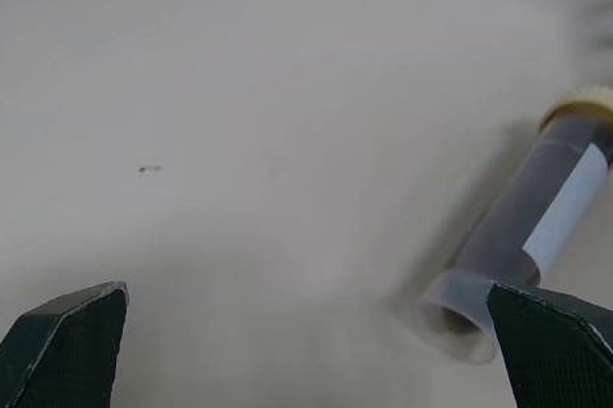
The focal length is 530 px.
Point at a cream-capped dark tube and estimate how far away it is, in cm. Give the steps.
Position in the image: (585, 134)
Edges: (497, 199), (564, 243)
Size in pixels = √((564 − 497)² + (243 − 199)²) = 80 px
Actual size ≈ 2.6 cm
Depth = focal length × actual size / size in pixels = 530 × 2.6 / 80 = 17.2 cm
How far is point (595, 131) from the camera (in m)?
0.191
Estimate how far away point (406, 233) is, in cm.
19.2
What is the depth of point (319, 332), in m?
0.168
